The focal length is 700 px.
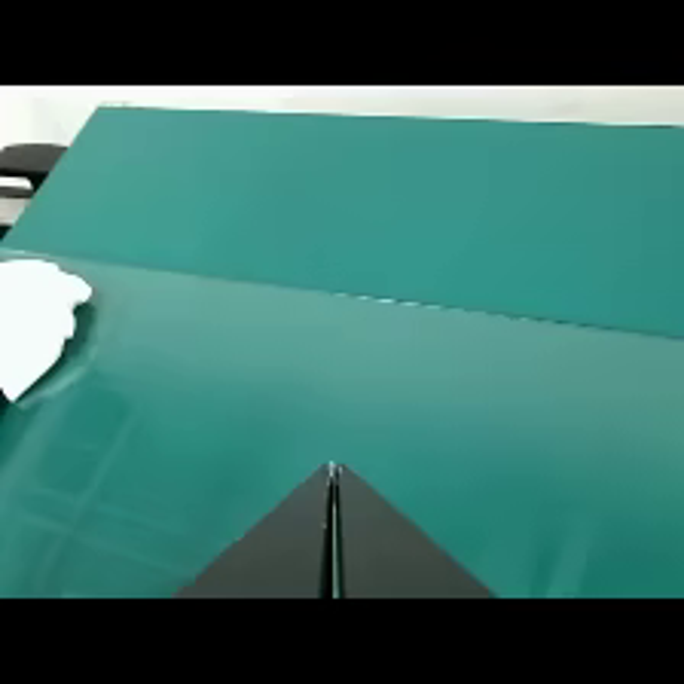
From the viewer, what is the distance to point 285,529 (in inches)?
4.99

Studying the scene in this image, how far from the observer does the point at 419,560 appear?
4.47 inches

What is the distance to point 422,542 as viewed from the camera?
0.12 m

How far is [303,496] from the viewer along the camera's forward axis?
0.14m

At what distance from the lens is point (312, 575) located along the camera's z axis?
121mm
